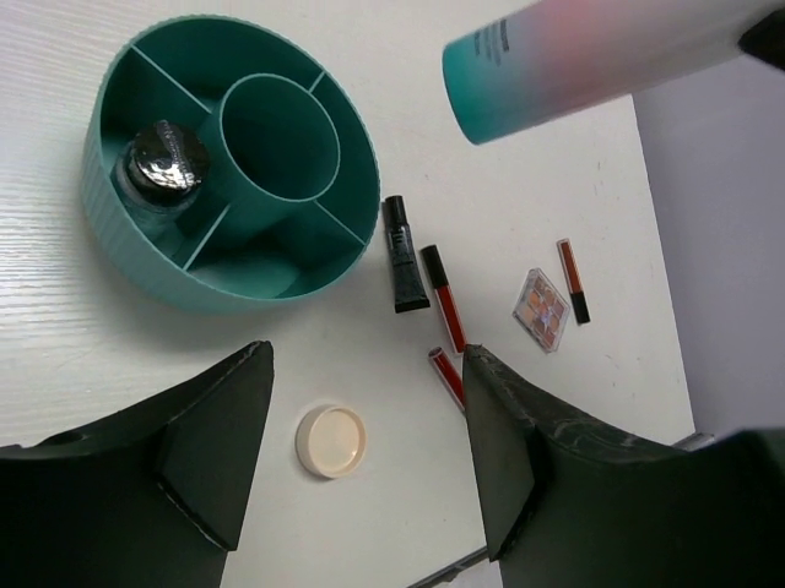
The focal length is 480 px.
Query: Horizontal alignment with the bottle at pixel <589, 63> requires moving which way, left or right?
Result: right
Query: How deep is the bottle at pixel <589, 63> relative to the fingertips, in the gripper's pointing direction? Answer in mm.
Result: 90 millimeters
